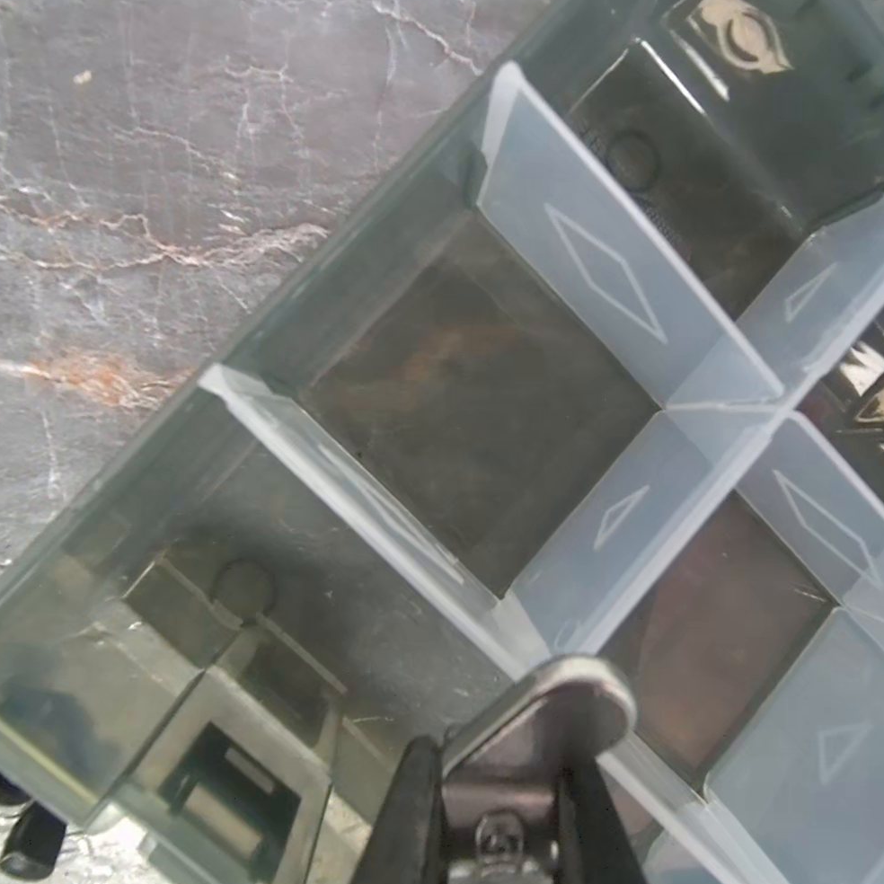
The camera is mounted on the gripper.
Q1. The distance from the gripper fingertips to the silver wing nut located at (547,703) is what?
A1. 0.025 metres.

